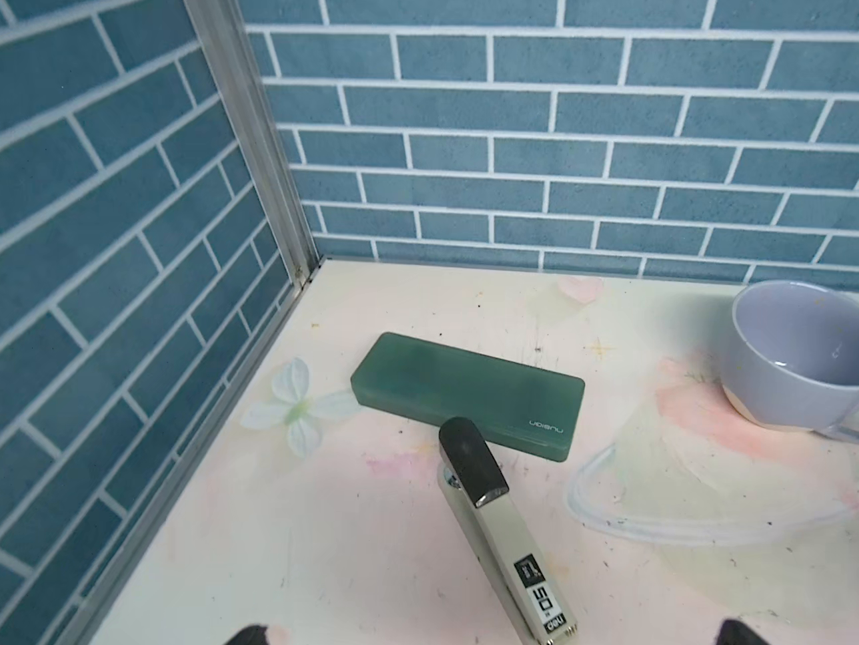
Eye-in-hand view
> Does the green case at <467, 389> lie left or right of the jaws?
Left.
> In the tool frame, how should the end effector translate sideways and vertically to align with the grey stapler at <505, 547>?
1.2 cm right; 12.3 cm down.
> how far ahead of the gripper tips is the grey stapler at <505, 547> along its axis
Roughly 13.9 cm.
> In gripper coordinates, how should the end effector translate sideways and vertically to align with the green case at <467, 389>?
1.5 cm left; 9.4 cm down.
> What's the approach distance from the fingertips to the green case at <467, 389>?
Roughly 27.5 cm.
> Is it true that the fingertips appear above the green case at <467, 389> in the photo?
No.
